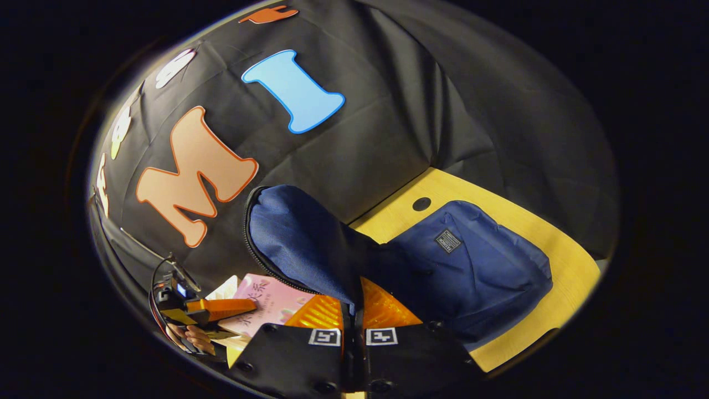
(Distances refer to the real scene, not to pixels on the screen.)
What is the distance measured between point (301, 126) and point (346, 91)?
0.147 m

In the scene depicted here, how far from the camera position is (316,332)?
62 millimetres

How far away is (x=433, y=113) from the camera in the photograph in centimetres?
41.4

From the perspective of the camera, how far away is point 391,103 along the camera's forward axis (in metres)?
0.381

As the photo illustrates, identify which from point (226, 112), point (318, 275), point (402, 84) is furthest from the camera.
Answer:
point (402, 84)

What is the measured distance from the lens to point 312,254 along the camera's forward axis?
0.101 m

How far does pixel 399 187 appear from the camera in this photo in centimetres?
51.1

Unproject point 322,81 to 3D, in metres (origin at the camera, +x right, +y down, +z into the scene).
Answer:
(-0.076, -0.325, 0.313)

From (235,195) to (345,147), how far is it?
298 mm

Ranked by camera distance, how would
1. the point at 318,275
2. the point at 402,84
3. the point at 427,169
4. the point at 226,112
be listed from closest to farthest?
the point at 318,275 → the point at 226,112 → the point at 402,84 → the point at 427,169

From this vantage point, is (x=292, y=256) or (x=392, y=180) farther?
(x=392, y=180)

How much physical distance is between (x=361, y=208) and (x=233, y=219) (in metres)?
0.354

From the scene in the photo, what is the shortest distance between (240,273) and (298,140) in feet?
1.708

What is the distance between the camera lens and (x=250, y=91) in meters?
0.272

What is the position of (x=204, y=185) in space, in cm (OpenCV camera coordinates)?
(-36.6, -5.2, 30.8)

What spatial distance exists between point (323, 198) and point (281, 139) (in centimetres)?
19.3

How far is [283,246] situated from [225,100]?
43.6cm

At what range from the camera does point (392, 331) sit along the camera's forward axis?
0.063m

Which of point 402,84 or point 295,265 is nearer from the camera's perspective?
point 295,265

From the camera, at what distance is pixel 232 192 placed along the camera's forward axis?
0.346 metres

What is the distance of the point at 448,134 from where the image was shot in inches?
18.04

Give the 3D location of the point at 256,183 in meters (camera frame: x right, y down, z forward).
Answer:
(-0.232, -0.056, 0.365)

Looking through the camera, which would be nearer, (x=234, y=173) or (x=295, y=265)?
(x=295, y=265)
